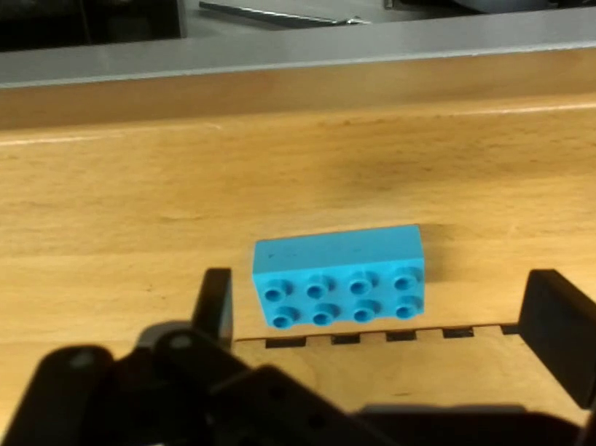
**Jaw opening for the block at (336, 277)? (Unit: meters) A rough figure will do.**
0.04 metres

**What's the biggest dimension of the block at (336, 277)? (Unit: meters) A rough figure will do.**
0.06 metres

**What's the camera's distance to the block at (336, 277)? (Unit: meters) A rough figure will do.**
0.20 metres

